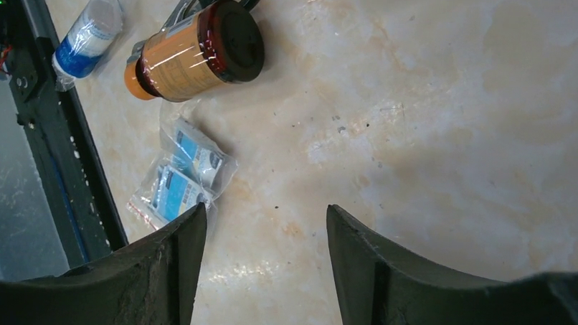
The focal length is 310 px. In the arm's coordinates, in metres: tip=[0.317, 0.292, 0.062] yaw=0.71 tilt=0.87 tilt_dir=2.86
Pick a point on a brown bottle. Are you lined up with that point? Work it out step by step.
Brown bottle: pixel (205, 54)
Where the gripper would land if lowered vertically: (310, 191)
Offset right in the image ≈ -0.041 m
Offset up in the image ≈ 0.077 m
Image right, in the arm's axes = (cos(yaw), sin(yaw)) = (cos(0.71), sin(0.71)) = (0.758, 0.652)
Image up, in the arm's axes = (-sin(yaw), cos(yaw)) = (-0.652, 0.758)
Move = offset right · image right + offset up · image up = -0.041 · (0.758, 0.652) + 0.077 · (-0.652, 0.758) = (-0.081, 0.032) m
Goal = tip + move = (0.317, 0.292) + (-0.081, 0.032) = (0.236, 0.324) m
Distance to move = √((-0.081)² + 0.032²) = 0.087 m
Lined up (within 0.02 m)? 0.087 ≥ 0.02, so no
